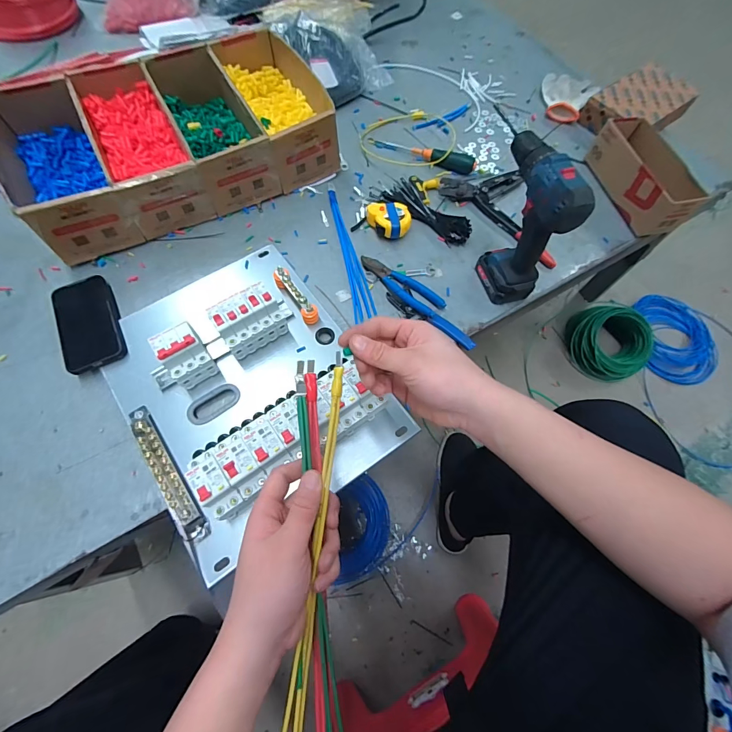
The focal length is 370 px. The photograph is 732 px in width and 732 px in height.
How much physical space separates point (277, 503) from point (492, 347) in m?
0.94

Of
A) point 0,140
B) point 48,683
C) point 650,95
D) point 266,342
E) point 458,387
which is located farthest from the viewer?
point 650,95

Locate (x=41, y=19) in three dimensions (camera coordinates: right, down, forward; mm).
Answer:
(-853, -911, 963)

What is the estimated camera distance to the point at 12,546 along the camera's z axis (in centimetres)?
44.7

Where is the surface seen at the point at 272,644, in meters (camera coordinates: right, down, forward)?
(-0.068, 0.203, 0.267)

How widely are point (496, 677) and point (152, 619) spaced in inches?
28.87

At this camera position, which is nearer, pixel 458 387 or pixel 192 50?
pixel 458 387

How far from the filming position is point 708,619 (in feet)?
0.98

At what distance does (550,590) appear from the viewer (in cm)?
38.8

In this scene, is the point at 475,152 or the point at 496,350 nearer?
the point at 475,152

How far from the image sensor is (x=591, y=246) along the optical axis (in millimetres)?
711

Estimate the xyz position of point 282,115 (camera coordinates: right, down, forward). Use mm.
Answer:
(-167, -502, 733)

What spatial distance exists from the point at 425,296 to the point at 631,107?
699 mm

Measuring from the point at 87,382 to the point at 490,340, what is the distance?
0.99 metres

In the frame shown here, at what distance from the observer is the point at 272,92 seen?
796mm

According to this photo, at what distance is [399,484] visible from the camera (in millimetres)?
927

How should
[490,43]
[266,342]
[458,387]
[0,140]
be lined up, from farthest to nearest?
[490,43] → [0,140] → [266,342] → [458,387]

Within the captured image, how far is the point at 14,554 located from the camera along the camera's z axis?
1.459 feet

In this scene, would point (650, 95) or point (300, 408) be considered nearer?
point (300, 408)

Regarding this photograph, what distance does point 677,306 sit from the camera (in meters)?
1.26

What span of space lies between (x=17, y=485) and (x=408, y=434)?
0.52 meters

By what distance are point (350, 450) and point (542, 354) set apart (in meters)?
0.85

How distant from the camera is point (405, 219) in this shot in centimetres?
66.3
